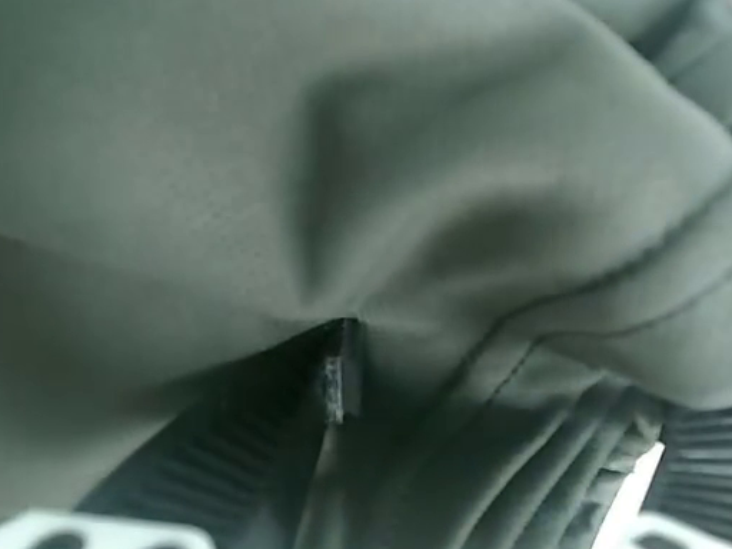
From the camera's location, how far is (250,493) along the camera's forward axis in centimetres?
11.2

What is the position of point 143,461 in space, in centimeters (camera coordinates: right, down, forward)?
(-3.8, 3.2, 11.4)

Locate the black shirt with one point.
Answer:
[342, 149]

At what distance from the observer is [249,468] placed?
117mm

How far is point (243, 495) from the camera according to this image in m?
0.112

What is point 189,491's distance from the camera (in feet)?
0.363

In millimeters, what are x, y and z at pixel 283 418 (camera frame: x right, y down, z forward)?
(-16, 28, 130)

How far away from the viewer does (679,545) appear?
0.318 ft

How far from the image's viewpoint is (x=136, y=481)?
0.361ft

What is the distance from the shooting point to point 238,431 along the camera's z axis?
0.124 metres

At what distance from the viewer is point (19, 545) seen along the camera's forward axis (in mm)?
92
